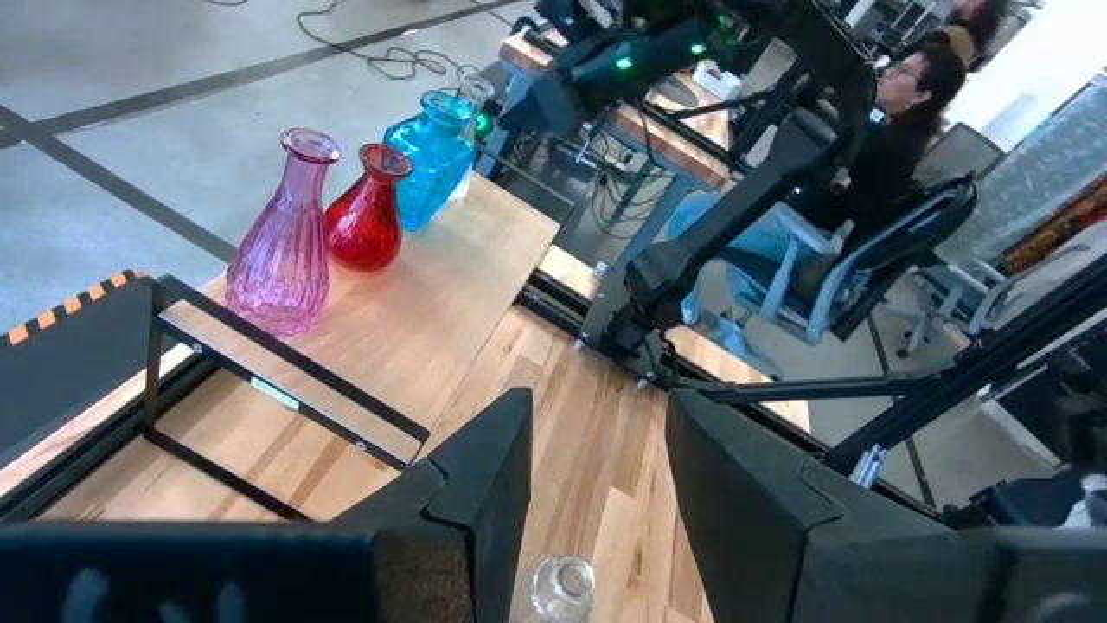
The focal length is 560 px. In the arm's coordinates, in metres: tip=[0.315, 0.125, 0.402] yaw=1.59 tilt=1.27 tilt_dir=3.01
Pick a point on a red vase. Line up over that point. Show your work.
Red vase: pixel (364, 217)
Going straight down, the gripper lands: below the image
Error right in the image ≈ -0.095 m
Error up in the image ≈ 0.342 m
Image right, in the arm's axes = (cos(yaw), sin(yaw)) = (cos(1.59), sin(1.59)) = (-0.019, 1.000)
Image up, in the arm's axes = (-sin(yaw), cos(yaw)) = (-1.000, -0.019)
Move = error right × image right + error up × image up = -0.095 × (-0.019, 1.000) + 0.342 × (-1.000, -0.019) = (-0.340, -0.101) m
Target = tip + move = (0.315, 0.125) + (-0.340, -0.101) = (-0.025, 0.024) m
Length of the move = √((-0.340)² + (-0.101)²) = 0.355 m
Lined up already (within 0.02 m)? 0.355 ≥ 0.02, so no
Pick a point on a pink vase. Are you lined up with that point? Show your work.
Pink vase: pixel (279, 279)
Going straight down, the gripper lands: below the image
Error right in the image ≈ -0.126 m
Error up in the image ≈ 0.243 m
Image right, in the arm's axes = (cos(yaw), sin(yaw)) = (cos(1.59), sin(1.59)) = (-0.019, 1.000)
Image up, in the arm's axes = (-sin(yaw), cos(yaw)) = (-1.000, -0.019)
Move = error right × image right + error up × image up = -0.126 × (-0.019, 1.000) + 0.243 × (-1.000, -0.019) = (-0.241, -0.131) m
Target = tip + move = (0.315, 0.125) + (-0.241, -0.131) = (0.074, -0.006) m
Length of the move = √((-0.241)² + (-0.131)²) = 0.274 m
Lined up (within 0.02 m)? 0.274 ≥ 0.02, so no
